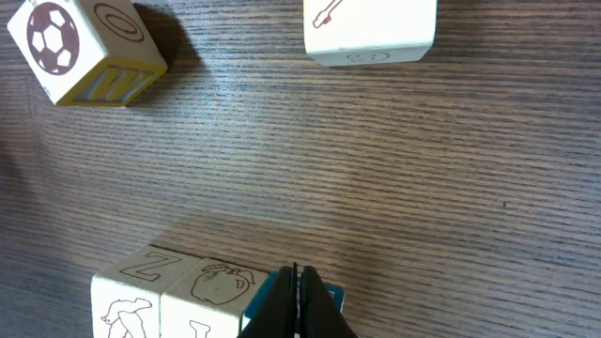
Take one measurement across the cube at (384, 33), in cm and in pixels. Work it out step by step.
Real size ≈ 3.0 cm
Opposite edges: (304, 33), (434, 33)
Size in the image = 434 - 304 = 130 px
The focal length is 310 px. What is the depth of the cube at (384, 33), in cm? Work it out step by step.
Depth = focal length · real size / size in the image = 310 · 3.0 / 130 = 7.2 cm
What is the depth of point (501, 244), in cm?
10.0
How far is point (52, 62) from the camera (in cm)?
9.6
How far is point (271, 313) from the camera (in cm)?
6.4
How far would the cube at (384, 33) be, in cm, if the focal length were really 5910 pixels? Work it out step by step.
Depth = focal length · real size / size in the image = 5910 · 3.0 / 130 = 136.4 cm
